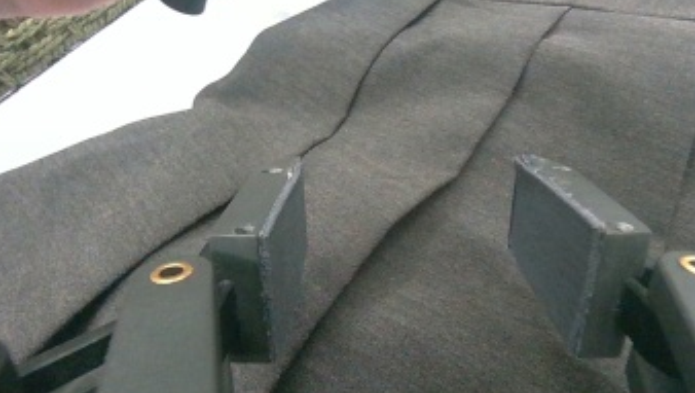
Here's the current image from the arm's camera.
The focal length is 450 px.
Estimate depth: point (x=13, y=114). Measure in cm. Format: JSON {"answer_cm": 28.4}
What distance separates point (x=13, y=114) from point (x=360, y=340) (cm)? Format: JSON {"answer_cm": 27.4}
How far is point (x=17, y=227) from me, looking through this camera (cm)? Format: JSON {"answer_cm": 17.4}
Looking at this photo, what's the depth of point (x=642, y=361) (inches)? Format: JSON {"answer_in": 2.5}
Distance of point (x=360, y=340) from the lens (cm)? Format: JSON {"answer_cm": 12.8}
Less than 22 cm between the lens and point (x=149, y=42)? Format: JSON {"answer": false}
